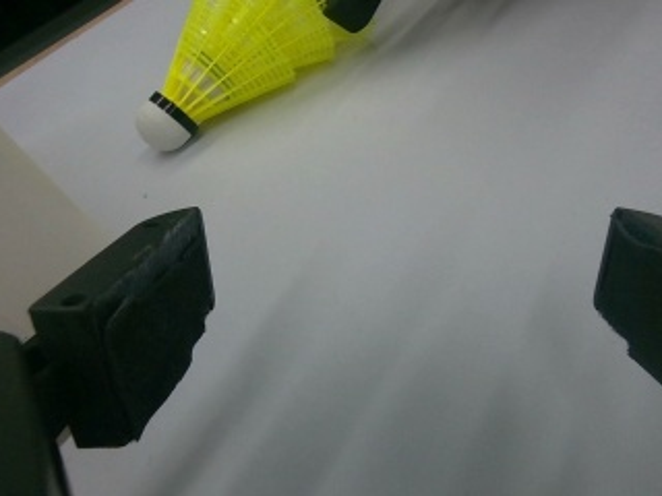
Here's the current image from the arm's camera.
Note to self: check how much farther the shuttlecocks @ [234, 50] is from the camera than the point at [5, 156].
88 mm.
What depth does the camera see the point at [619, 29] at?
208 mm.
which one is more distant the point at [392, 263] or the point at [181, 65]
The point at [181, 65].
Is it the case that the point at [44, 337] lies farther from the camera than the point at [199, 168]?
No.
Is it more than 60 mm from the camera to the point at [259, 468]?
Yes.
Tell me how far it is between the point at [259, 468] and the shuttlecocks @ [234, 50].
198 mm.
